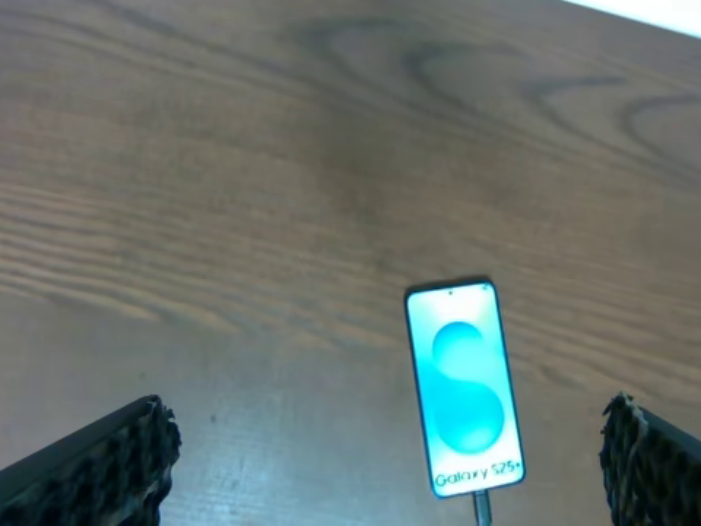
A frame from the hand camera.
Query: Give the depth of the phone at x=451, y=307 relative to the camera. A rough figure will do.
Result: Roughly 37 cm.
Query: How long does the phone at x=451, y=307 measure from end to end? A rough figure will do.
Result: Roughly 16 cm.
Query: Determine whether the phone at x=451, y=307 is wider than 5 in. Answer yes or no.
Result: No.
